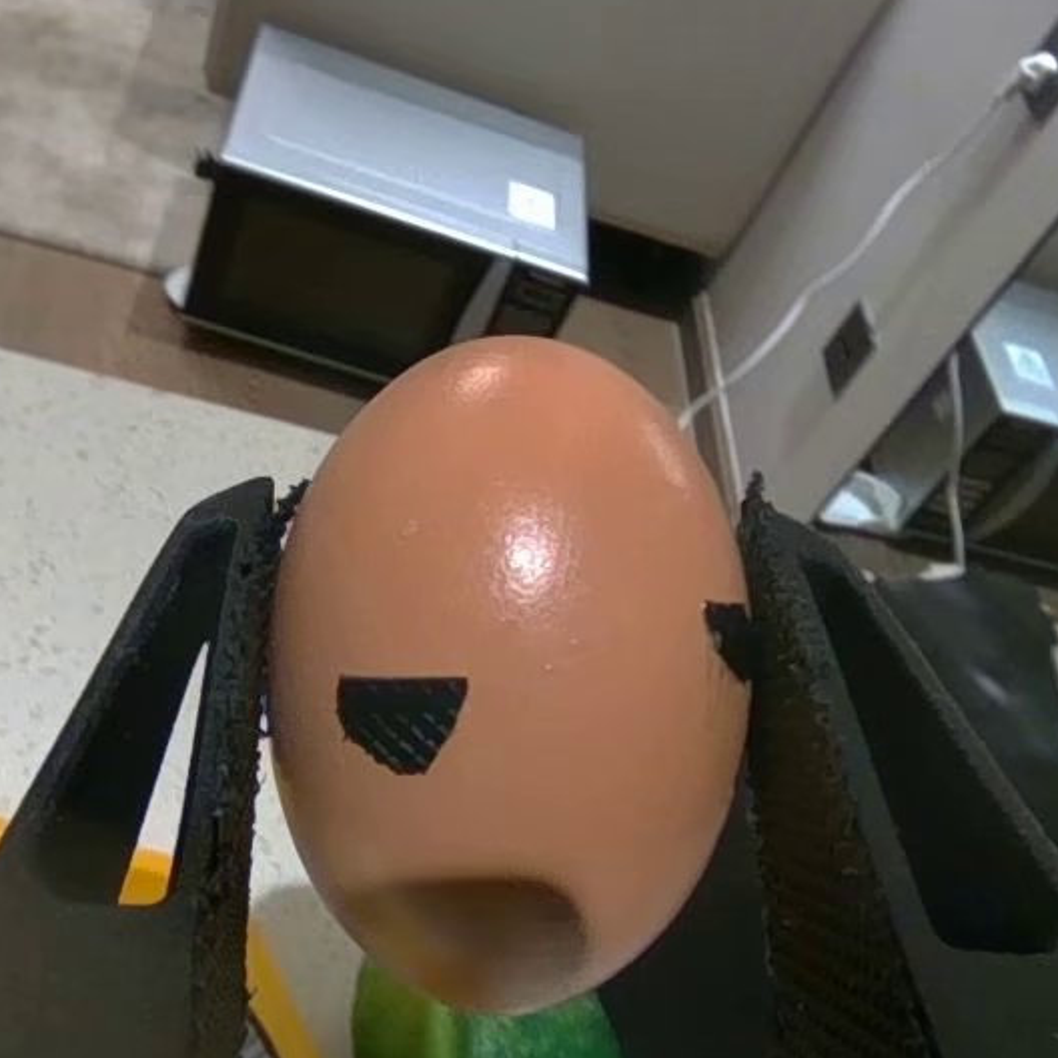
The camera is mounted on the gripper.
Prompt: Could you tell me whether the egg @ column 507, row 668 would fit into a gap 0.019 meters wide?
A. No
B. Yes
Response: A

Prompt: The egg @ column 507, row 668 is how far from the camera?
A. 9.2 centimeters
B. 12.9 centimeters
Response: A

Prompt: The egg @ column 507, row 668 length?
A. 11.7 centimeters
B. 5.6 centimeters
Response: B

